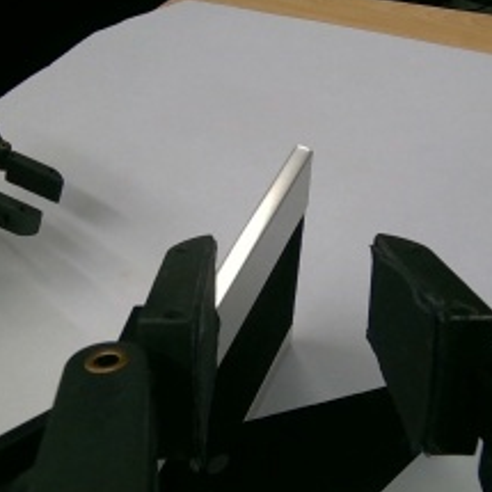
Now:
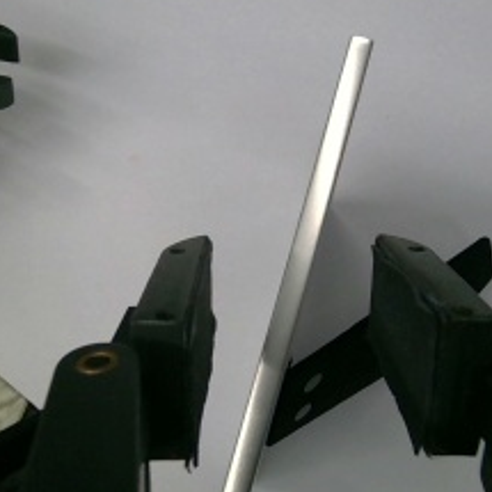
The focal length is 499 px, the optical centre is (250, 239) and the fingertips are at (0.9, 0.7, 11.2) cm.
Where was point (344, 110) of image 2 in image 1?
[284, 184]
